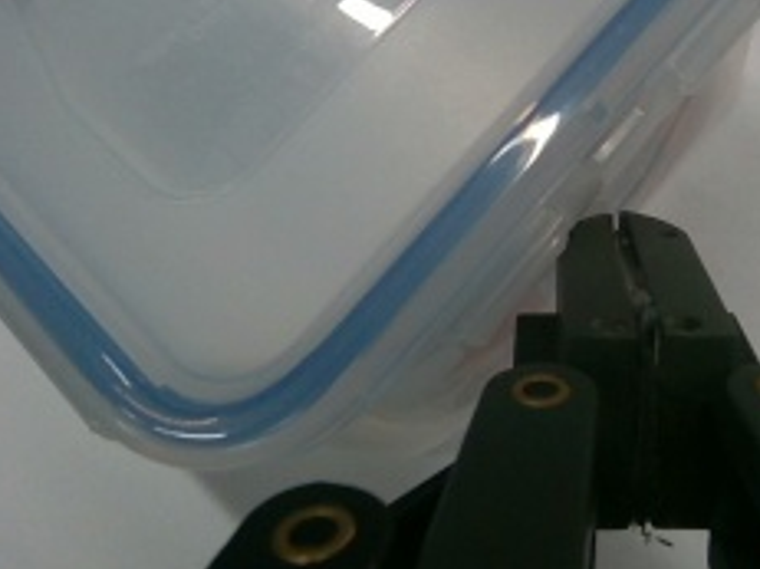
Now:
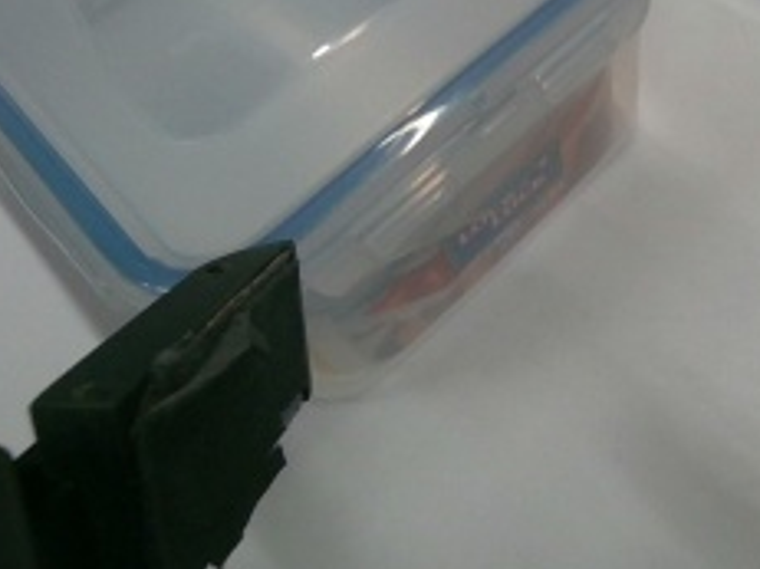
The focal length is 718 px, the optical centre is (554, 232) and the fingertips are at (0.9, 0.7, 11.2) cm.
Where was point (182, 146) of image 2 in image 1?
[184, 197]
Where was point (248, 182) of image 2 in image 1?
[284, 249]
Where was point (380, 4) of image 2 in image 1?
out of view
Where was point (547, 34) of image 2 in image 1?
out of view
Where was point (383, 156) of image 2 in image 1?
[482, 199]
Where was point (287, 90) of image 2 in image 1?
[320, 104]
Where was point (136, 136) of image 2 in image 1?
[119, 185]
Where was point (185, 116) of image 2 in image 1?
[183, 151]
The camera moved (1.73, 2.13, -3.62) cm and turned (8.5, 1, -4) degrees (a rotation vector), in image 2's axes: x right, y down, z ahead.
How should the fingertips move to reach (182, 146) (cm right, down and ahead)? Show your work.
Same point in image 1: (184, 197)
Lens distortion: small
With the camera's turn undone = (184, 197) rotated by (-8.5, -1, 4) degrees = (167, 277)
Disparity in y = 277 - 146 = 131 px
Pixels from centre = 277 - 232 = 45 px
Depth = (focal length * move down - pixels from centre * move ahead) / disparity = (718 * 2.13 - 45 * (-3.62)) / 131 = (1529.34 - (-162.9)) / 131 = 1692.24 / 131 = 12.9 cm
Right of the camera = (x - centre x) * depth / focal length = (182 - 554) * 12.9 / 718 = -6.7 cm
Down from the camera = (y - centre y) * depth / focal length = (146 - 232) * 12.9 / 718 = -1.5 cm
From the fingertips = (right, down, depth) - fingertips = (-6.7, -1.5, 12.9) - (0.9, 0.7, 11.2) = (-7.6, -2.2, 1.7) cm
Would closing now pinch that exact spot? no
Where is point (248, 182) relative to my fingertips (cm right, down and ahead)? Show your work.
Same point in image 1: (284, 249)
Lens distortion: small
With the camera's turn undone = (284, 249) rotated by (-8.5, -1, 4) degrees = (262, 337)
Disparity in y = 337 - 182 = 155 px
Pixels from centre = 337 - 232 = 105 px
Depth = (focal length * move down - pixels from centre * move ahead) / disparity = (718 * 2.13 - 105 * (-3.62)) / 155 = (1529.34 - (-380.1)) / 155 = 1909.44 / 155 = 12.3 cm
Right of the camera = (x - centre x) * depth / focal length = (248 - 554) * 12.3 / 718 = -5.2 cm
Down from the camera = (y - centre y) * depth / focal length = (182 - 232) * 12.3 / 718 = -0.9 cm
From the fingertips = (right, down, depth) - fingertips = (-5.2, -0.9, 12.3) - (0.9, 0.7, 11.2) = (-6.1, -1.6, 1.1) cm
Would closing now pinch that exact spot? no
